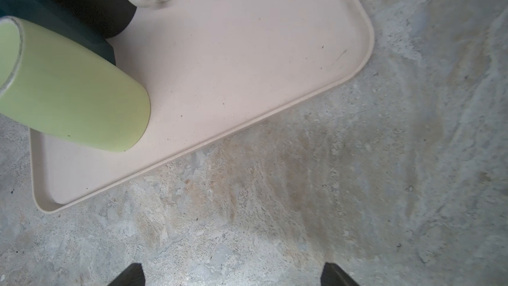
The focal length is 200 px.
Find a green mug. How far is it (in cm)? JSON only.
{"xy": [38, 78], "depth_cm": 13.2}
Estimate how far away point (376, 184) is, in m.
0.150
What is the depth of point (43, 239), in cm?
24.5
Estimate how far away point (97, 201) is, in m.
0.227
